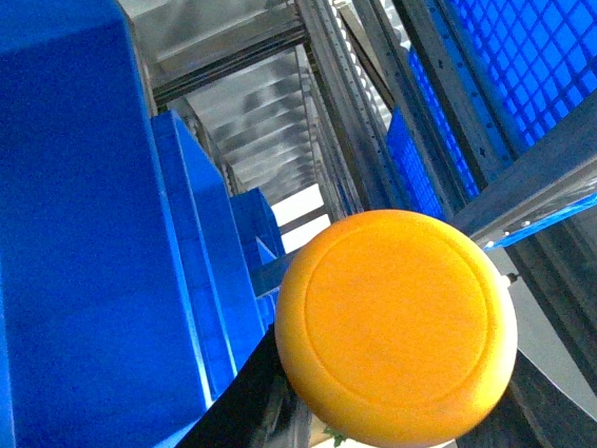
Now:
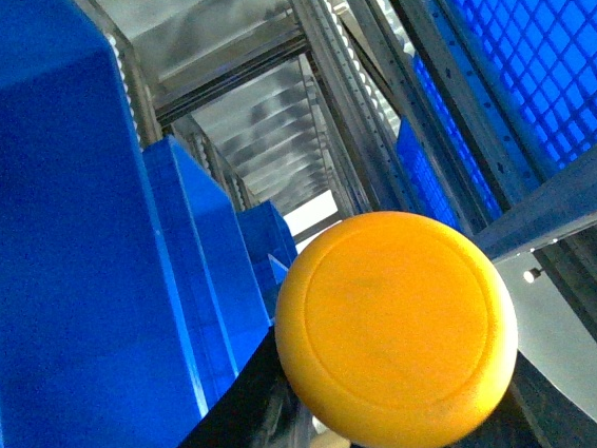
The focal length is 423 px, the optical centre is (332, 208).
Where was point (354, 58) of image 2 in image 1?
[351, 51]
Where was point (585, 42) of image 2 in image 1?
[562, 39]
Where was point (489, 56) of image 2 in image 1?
[479, 51]
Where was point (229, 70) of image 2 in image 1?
[227, 55]
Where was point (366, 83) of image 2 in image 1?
[361, 76]
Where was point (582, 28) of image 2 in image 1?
[560, 27]
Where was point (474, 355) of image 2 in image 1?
on the gripper
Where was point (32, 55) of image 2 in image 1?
[49, 19]
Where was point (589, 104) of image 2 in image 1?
[562, 96]
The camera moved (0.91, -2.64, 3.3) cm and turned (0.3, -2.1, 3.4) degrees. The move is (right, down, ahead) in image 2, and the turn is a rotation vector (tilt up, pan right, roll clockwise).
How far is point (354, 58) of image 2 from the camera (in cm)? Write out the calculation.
In image 1: (351, 51)
Lens distortion: small
Corrected for the turn = (351, 51) rotated by (-0.3, 2.1, -3.4) degrees = (357, 52)
Disparity in y = 52 - 58 = -6 px, too small to triangulate
Depth by eye ~ 95.8 cm
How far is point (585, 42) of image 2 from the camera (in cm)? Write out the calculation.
In image 1: (562, 39)
Lens distortion: small
Corrected for the turn = (562, 39) rotated by (-0.3, 2.1, -3.4) degrees = (571, 24)
Disparity in y = 24 - 42 = -18 px
Pixels from centre = 24 - 208 = -184 px
Depth = (focal length * move down - pixels from centre * move ahead) / disparity = (423 * (-2.64) - (-184) * 3.3) / (-18) = (-1116.72 - (-607.2)) / (-18) = -509.52 / (-18) = 28.3 cm
